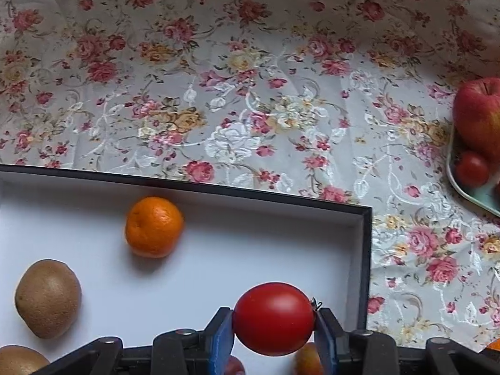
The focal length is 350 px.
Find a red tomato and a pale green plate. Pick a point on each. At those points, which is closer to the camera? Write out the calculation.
Red tomato: at (272, 319), depth: about 13.6 cm
Pale green plate: at (485, 198), depth: about 28.5 cm
Compare the depths: 13.6 < 28.5
Closer: red tomato
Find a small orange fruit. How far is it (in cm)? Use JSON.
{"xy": [154, 225], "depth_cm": 22.1}
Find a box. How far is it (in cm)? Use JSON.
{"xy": [243, 238], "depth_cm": 25.5}
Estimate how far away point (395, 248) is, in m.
0.267
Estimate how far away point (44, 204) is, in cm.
25.3
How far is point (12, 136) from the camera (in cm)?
27.5
